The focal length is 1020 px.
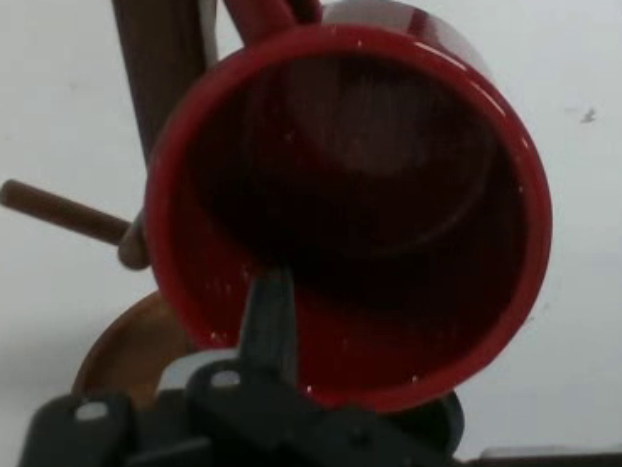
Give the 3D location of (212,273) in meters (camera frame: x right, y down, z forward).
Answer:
(-0.027, 0.011, 0.278)

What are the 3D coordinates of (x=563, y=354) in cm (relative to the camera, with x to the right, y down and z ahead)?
(12.3, 5.9, 50.1)

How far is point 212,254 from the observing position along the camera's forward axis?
0.928 ft

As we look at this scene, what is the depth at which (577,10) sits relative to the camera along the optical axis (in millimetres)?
652

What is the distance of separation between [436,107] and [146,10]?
0.302 ft

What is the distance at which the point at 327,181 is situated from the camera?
1.059 feet

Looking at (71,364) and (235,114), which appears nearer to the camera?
(235,114)

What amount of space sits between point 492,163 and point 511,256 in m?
0.043

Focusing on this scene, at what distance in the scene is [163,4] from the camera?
25.2 centimetres

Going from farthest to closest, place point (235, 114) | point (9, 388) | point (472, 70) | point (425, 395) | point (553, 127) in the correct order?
point (553, 127) → point (9, 388) → point (235, 114) → point (425, 395) → point (472, 70)

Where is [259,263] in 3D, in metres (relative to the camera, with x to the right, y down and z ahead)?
(-0.015, 0.009, 0.306)

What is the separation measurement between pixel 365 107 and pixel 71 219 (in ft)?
0.364

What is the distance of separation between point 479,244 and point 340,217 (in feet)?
0.166

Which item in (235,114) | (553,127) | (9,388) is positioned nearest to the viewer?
(235,114)

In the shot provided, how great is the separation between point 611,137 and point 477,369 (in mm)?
369

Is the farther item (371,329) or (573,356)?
(573,356)

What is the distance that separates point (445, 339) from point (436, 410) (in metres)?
0.098

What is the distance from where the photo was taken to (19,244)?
53.8 cm

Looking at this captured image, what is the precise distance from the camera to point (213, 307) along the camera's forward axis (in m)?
0.269

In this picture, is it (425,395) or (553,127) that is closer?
(425,395)

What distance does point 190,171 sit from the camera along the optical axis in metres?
0.263

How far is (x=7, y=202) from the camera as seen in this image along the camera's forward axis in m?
0.344

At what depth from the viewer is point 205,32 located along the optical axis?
26.9 centimetres
